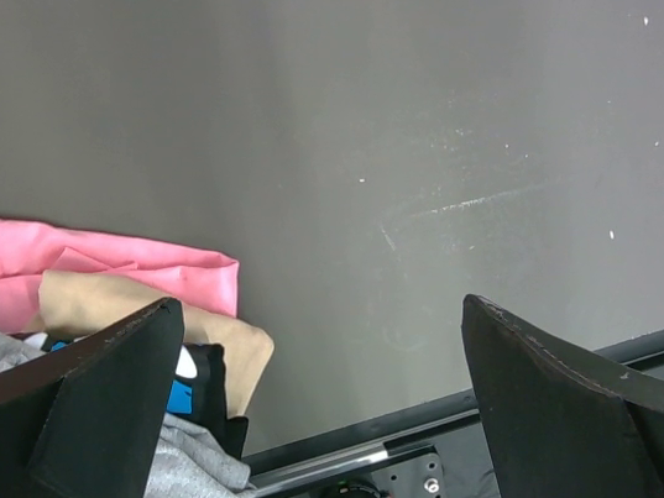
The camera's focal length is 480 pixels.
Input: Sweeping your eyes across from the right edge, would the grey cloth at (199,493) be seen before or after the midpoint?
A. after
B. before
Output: A
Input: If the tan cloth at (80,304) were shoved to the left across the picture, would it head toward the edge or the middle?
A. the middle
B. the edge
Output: B
